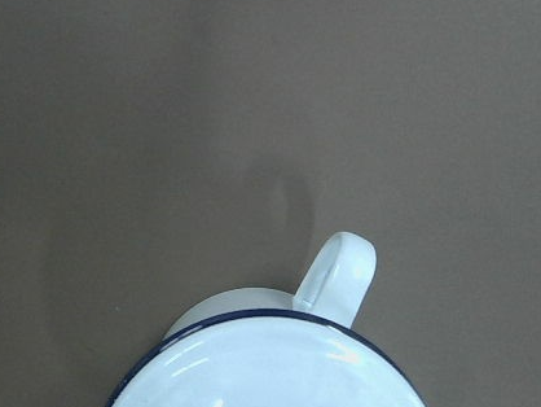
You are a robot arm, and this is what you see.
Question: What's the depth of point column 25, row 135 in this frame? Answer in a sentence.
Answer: Judging by eye, point column 25, row 135 is 278 mm from the camera.

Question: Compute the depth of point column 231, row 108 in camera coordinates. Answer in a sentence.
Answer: The camera is separated from point column 231, row 108 by 284 mm.

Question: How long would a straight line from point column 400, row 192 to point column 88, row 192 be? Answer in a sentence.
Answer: The Euclidean distance from point column 400, row 192 to point column 88, row 192 measures 148 mm.

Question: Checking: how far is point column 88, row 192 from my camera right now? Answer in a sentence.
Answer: The z-distance from the camera to point column 88, row 192 is 280 mm.

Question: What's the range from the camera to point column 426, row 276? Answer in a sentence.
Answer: The camera is separated from point column 426, row 276 by 290 mm.

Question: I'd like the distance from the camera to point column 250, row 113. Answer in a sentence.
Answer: The distance between the lens and point column 250, row 113 is 284 mm.

